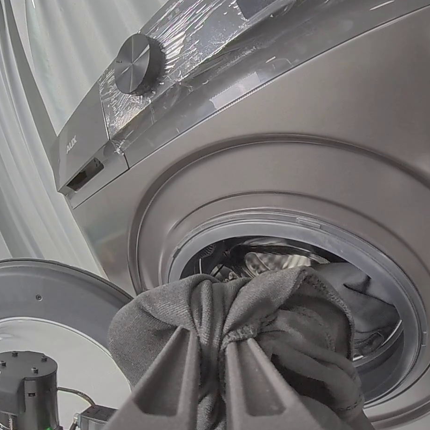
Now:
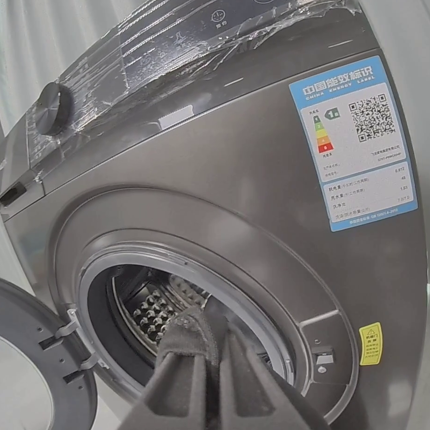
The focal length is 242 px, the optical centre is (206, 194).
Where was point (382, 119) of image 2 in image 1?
out of view
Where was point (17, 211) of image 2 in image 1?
[91, 193]
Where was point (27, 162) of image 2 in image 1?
[106, 133]
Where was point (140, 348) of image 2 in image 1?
hidden
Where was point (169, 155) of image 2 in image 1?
[304, 95]
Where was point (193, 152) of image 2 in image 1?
[336, 88]
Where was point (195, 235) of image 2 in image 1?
[333, 191]
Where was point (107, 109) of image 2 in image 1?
[218, 49]
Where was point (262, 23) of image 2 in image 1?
out of view
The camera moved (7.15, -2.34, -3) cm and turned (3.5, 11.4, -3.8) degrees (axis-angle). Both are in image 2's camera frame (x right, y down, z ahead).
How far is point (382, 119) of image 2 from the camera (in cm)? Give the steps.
In image 1: out of view, so can't triangulate
Depth ~ 13.5 cm
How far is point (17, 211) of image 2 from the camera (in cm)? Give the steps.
In image 1: (91, 193)
Lens distortion: too large to triangulate
Depth ~ 33.1 cm
